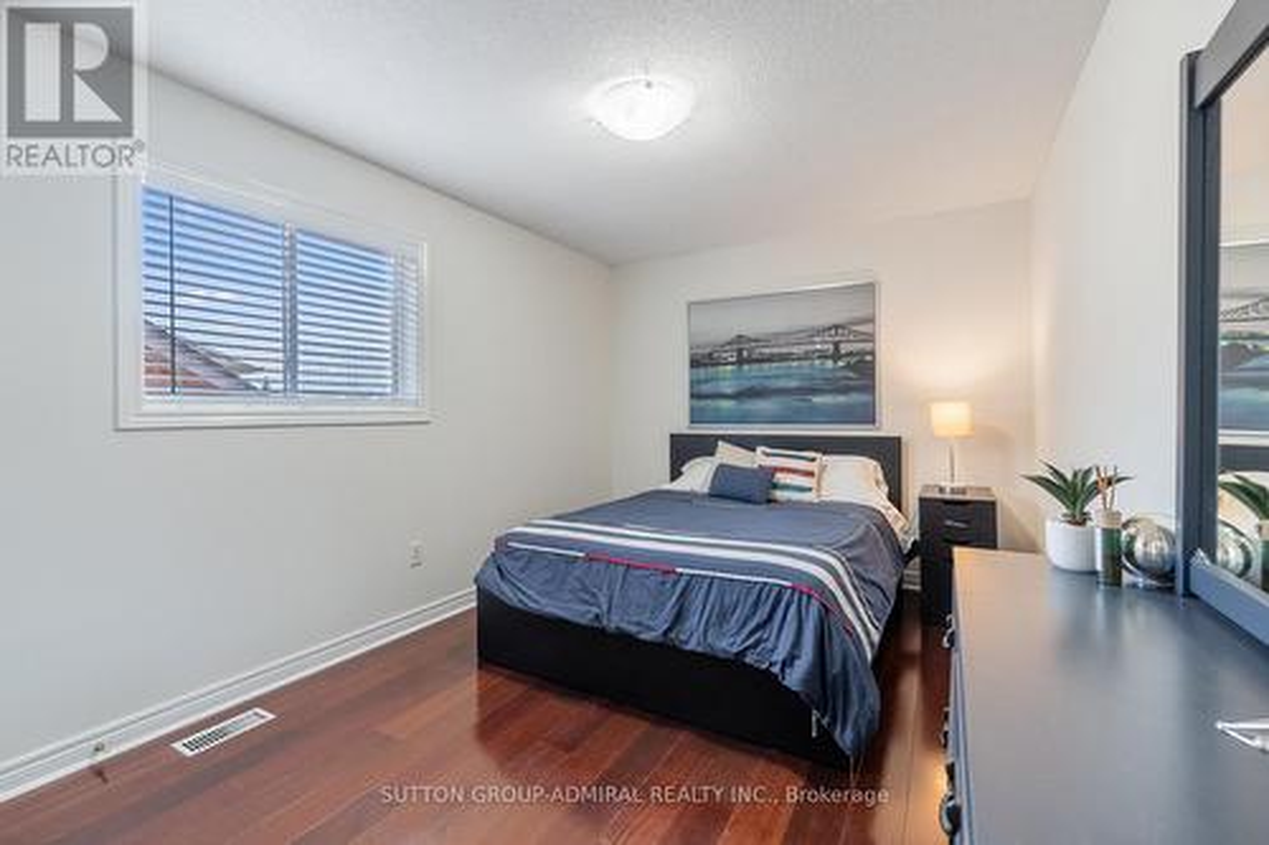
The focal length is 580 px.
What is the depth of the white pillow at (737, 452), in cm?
398.6
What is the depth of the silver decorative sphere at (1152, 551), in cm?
122.2
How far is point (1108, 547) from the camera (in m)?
1.27
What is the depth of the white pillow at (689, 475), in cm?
399.6
